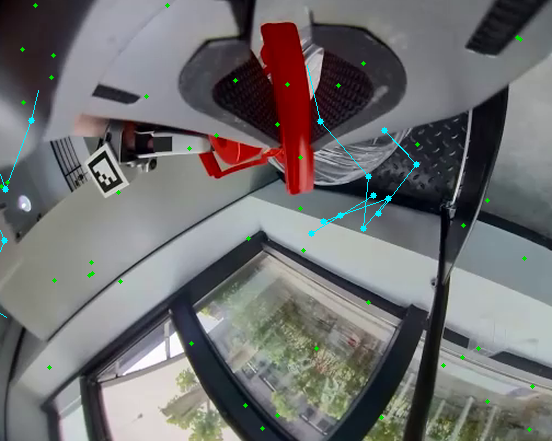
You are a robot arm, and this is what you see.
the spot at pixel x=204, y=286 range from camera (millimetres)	857
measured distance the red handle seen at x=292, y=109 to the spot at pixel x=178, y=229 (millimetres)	804
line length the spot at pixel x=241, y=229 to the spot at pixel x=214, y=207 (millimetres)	209
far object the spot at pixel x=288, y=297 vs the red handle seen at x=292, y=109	spot at pixel x=288, y=297
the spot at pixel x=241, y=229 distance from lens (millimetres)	960
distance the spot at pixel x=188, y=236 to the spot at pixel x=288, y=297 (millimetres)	581
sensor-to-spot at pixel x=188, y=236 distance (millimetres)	768
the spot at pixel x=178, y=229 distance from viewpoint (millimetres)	740
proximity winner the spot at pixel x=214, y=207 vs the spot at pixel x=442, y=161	spot at pixel x=442, y=161
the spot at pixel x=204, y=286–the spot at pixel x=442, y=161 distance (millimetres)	1155
